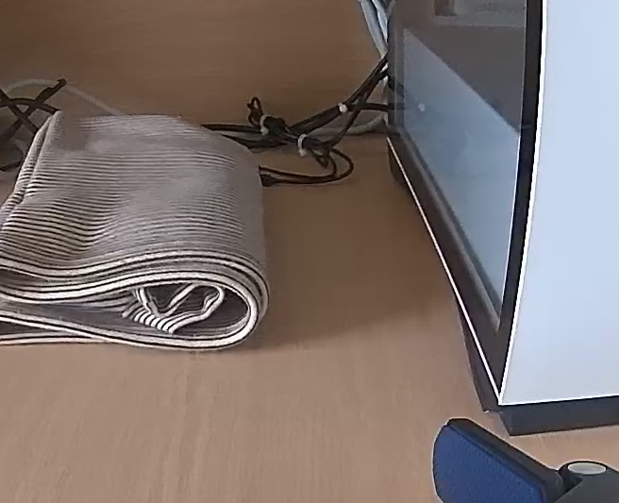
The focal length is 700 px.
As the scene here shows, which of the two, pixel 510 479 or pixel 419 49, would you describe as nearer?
pixel 510 479

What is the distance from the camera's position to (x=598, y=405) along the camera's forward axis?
29.3 centimetres

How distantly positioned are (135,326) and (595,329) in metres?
0.228

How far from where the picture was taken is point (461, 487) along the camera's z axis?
0.127m

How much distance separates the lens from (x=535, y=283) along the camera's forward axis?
10.33 inches

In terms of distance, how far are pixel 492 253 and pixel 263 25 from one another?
393 mm

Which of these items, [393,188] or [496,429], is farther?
[393,188]

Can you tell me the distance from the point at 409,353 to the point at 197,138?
0.209m

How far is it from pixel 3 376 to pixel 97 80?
1.228ft

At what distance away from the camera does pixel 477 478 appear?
0.120m

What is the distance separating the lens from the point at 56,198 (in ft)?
1.268

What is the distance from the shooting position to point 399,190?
54.6 centimetres

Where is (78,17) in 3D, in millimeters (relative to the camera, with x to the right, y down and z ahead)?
(-209, -219, 605)

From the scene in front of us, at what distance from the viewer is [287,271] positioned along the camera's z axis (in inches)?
17.16

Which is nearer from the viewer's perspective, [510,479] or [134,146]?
[510,479]

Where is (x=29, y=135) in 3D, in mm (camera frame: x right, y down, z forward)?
(-252, -107, 602)

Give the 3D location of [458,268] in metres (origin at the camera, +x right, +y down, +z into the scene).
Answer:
(0.080, 0.009, 0.372)

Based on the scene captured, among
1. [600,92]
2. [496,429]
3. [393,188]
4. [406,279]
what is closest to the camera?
[600,92]

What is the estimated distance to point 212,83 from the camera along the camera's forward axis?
639 millimetres

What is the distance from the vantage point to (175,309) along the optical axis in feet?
1.165

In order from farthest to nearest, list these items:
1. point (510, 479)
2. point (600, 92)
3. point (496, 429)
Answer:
1. point (496, 429)
2. point (600, 92)
3. point (510, 479)

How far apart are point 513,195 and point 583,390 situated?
93mm

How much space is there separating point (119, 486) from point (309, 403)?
0.097m
